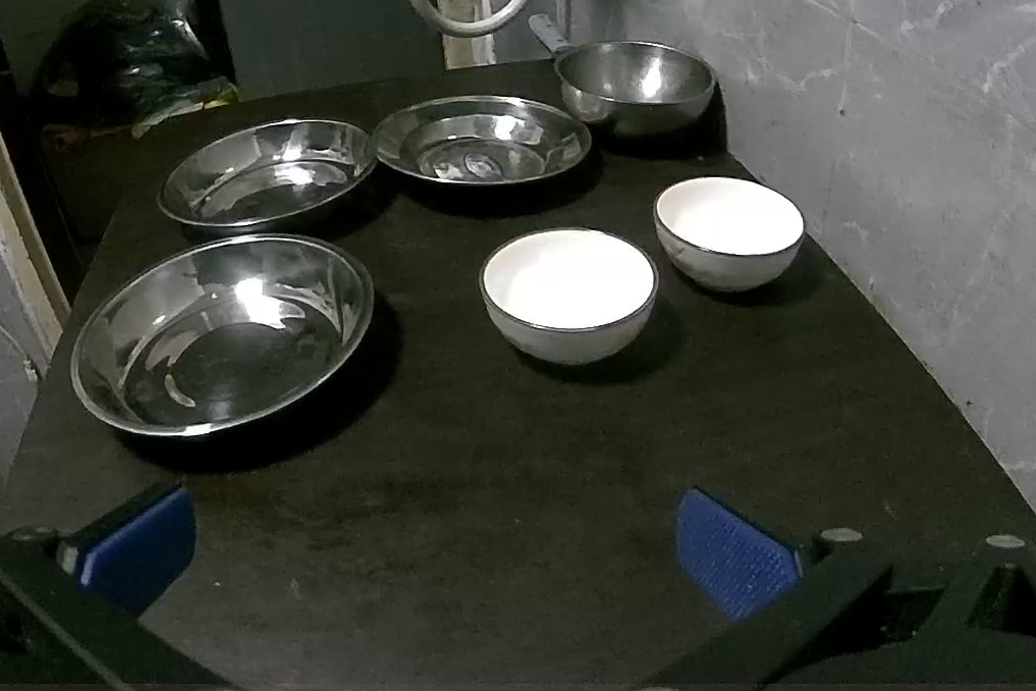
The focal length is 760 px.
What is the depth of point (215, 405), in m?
0.364
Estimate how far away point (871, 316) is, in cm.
37.7
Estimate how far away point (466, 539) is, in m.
0.300
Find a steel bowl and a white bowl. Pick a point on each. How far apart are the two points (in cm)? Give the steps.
Steel bowl: at (225, 332), depth ≈ 41.4 cm
White bowl: at (570, 296), depth ≈ 39.2 cm
Gap across the image ≈ 19.0 cm
Depth gap = 41.4 - 39.2 = 2.2 cm
Straight-line distance = √(gap across the image² + depth gap²) = √(19.0² + 2.2²) = 19.1 cm
